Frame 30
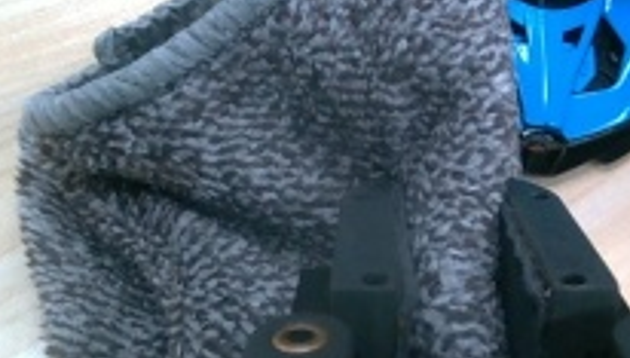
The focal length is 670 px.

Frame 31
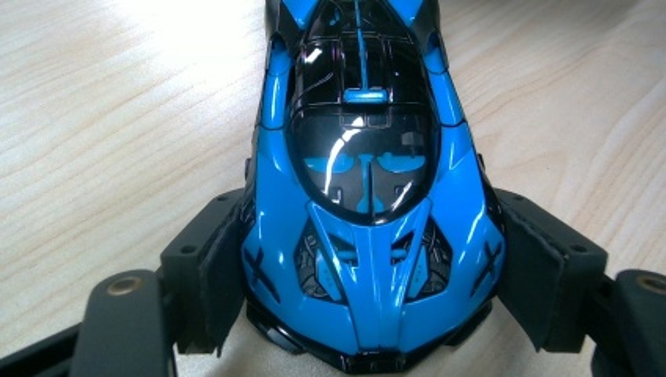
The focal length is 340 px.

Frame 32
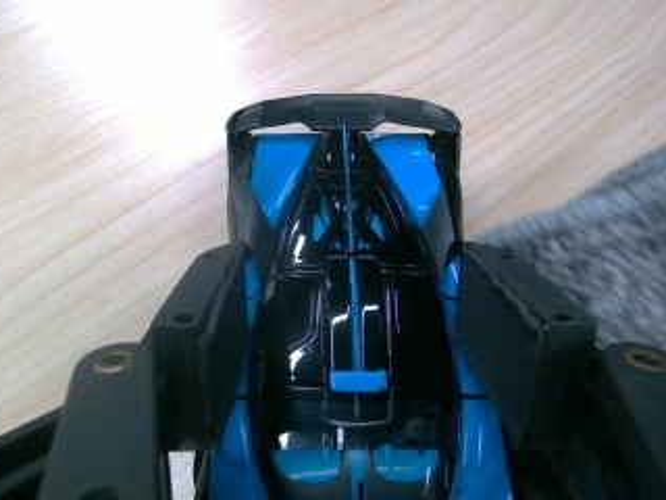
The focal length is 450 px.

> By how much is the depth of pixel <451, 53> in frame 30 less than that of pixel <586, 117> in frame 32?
10 centimetres
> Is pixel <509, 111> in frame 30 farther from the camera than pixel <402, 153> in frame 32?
no
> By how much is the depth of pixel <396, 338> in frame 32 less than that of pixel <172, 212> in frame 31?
3 centimetres
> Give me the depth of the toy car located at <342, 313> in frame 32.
9 centimetres
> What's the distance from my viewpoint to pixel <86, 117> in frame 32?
18 centimetres
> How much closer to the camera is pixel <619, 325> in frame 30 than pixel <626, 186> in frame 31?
6 centimetres
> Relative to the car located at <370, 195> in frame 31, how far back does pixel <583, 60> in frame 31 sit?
7 centimetres
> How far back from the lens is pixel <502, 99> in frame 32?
19 centimetres
